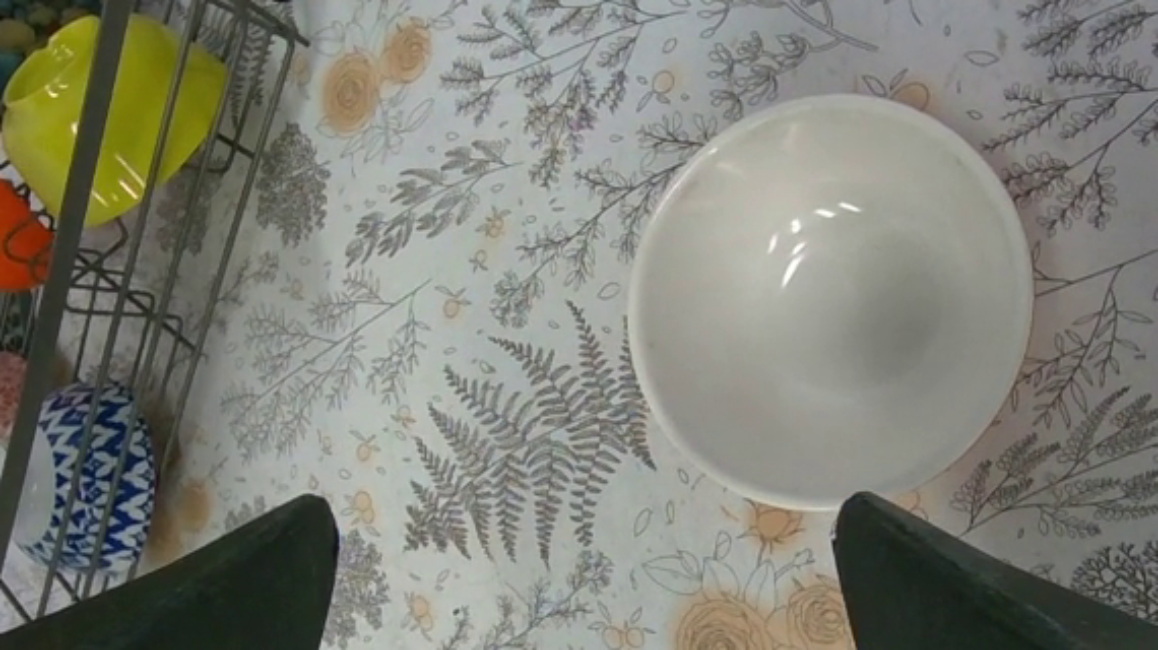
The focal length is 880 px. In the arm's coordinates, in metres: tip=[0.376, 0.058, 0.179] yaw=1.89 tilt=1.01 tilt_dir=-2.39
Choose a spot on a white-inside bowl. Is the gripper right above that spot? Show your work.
White-inside bowl: pixel (829, 287)
Spot straight below the gripper: (858, 461)
Error right in the image ≈ -0.013 m
Error up in the image ≈ 0.057 m
Image right, in the arm's axes = (cos(yaw), sin(yaw)) = (cos(1.89), sin(1.89)) = (-0.314, 0.949)
Image up, in the arm's axes = (-sin(yaw), cos(yaw)) = (-0.949, -0.314)
Move = error right × image right + error up × image up = -0.013 × (-0.314, 0.949) + 0.057 × (-0.949, -0.314) = (-0.050, -0.030) m
Target = tip + move = (0.376, 0.058) + (-0.050, -0.030) = (0.326, 0.028) m
Length of the move = √((-0.050)² + (-0.030)²) = 0.058 m
Lined up (within 0.02 m)? 0.058 ≥ 0.02, so no
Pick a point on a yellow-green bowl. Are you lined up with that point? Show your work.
Yellow-green bowl: pixel (51, 80)
Spot straight below the gripper: (858, 461)
Error right in the image ≈ -0.337 m
Error up in the image ≈ 0.166 m
Image right, in the arm's axes = (cos(yaw), sin(yaw)) = (cos(1.89), sin(1.89)) = (-0.314, 0.949)
Image up, in the arm's axes = (-sin(yaw), cos(yaw)) = (-0.949, -0.314)
Move = error right × image right + error up × image up = -0.337 × (-0.314, 0.949) + 0.166 × (-0.949, -0.314) = (-0.052, -0.372) m
Target = tip + move = (0.376, 0.058) + (-0.052, -0.372) = (0.324, -0.314) m
Length of the move = √((-0.052)² + (-0.372)²) = 0.376 m
Lined up (within 0.02 m)? 0.376 ≥ 0.02, so no
